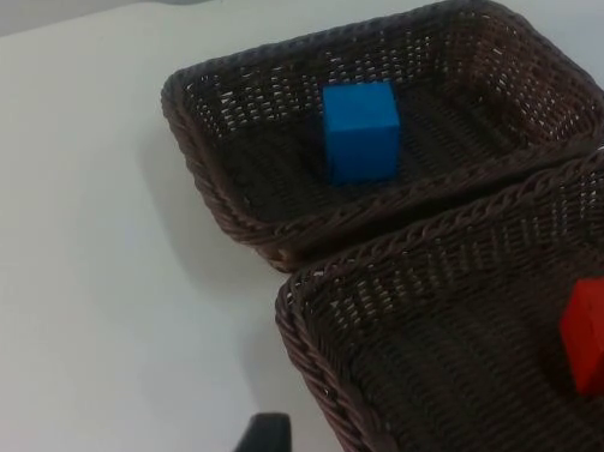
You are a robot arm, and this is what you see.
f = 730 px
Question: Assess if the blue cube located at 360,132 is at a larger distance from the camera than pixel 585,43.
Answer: no

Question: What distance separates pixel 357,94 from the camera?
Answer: 53.0 centimeters

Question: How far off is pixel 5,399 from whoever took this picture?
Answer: 44.4 centimeters

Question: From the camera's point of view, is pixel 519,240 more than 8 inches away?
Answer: yes

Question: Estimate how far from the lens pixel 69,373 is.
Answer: 45.6 centimeters

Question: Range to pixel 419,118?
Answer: 59.6 centimeters

